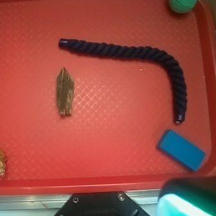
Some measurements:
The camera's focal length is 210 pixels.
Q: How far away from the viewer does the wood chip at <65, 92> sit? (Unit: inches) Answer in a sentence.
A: Seen from the camera, the wood chip at <65, 92> lies at a depth of 11 in.
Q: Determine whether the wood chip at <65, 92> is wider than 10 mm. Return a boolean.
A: true
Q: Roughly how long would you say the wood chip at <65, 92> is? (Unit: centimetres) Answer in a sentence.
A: Taking its longest dimension, the wood chip at <65, 92> measures about 6 cm.
